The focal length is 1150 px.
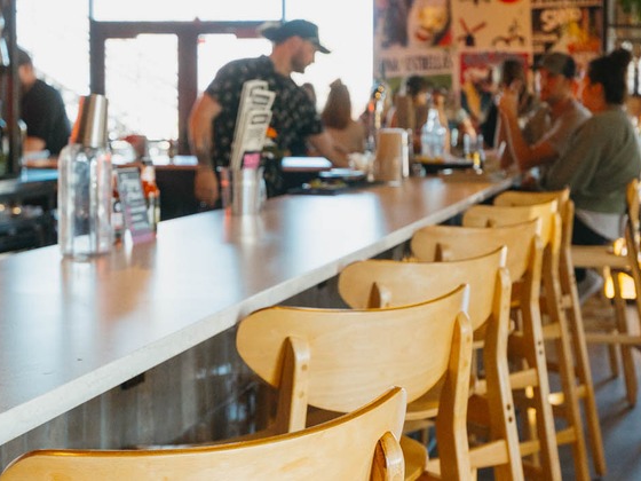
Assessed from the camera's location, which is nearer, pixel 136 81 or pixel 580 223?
pixel 580 223

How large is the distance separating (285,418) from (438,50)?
23.5ft

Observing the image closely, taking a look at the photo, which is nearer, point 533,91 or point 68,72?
point 533,91

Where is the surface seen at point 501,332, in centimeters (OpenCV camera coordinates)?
(41, 21, 261)

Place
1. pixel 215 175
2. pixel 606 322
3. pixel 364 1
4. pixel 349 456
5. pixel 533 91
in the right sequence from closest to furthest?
pixel 349 456 < pixel 215 175 < pixel 606 322 < pixel 533 91 < pixel 364 1

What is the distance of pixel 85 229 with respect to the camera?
7.84 ft

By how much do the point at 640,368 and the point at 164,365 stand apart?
3.63m

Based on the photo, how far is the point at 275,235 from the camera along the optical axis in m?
2.90

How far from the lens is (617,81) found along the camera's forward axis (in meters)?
5.55

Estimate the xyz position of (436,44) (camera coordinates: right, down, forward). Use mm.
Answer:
(873, -1476, 8687)

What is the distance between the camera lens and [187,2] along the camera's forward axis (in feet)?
32.2

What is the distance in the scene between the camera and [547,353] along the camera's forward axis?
591 cm

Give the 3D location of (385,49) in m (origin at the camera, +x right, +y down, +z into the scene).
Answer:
(0.50, -1.47, 8.92)

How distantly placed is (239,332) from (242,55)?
8075 mm

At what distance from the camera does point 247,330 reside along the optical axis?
1.79m

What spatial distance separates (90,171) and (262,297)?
662 millimetres

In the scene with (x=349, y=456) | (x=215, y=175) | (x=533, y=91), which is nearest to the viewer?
(x=349, y=456)

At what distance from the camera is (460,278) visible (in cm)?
238

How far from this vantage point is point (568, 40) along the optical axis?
8279 mm

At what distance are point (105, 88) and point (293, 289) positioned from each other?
8127 millimetres

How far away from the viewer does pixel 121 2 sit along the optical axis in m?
9.90

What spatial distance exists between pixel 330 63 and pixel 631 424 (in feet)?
18.5
